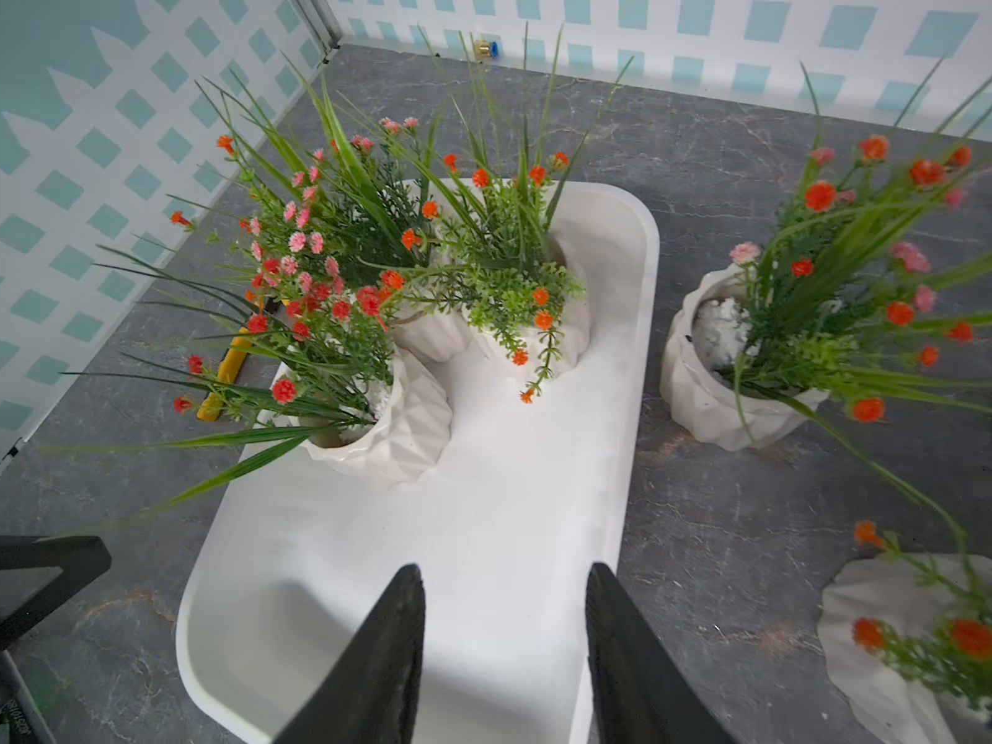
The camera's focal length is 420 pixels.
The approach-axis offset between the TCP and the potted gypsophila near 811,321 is 120 mm.
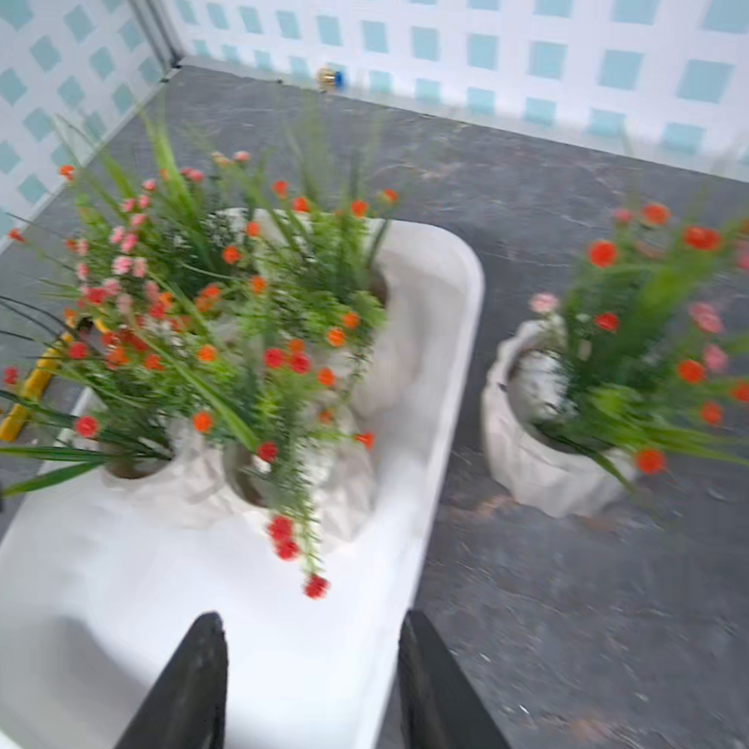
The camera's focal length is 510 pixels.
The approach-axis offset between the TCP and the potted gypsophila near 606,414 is 124 mm.
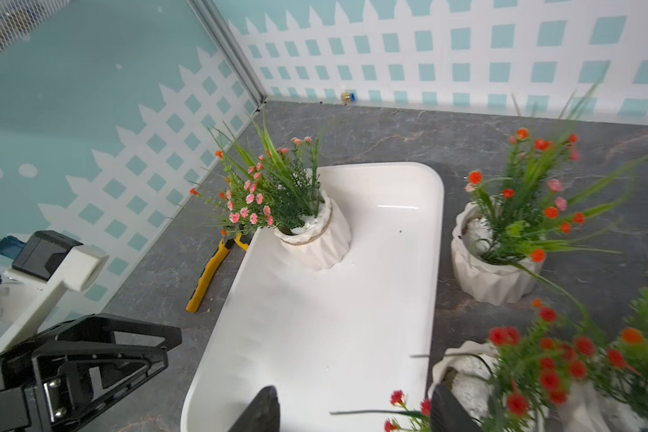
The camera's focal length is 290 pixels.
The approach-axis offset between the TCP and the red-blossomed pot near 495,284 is 180 mm.
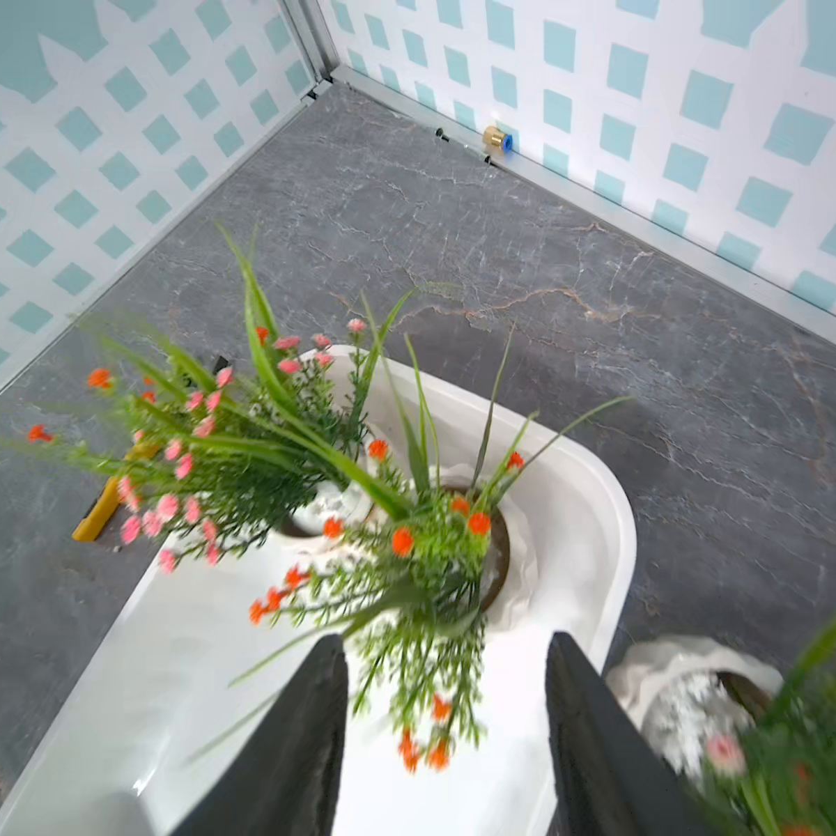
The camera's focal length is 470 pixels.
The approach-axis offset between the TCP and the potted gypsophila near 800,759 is 24 mm.
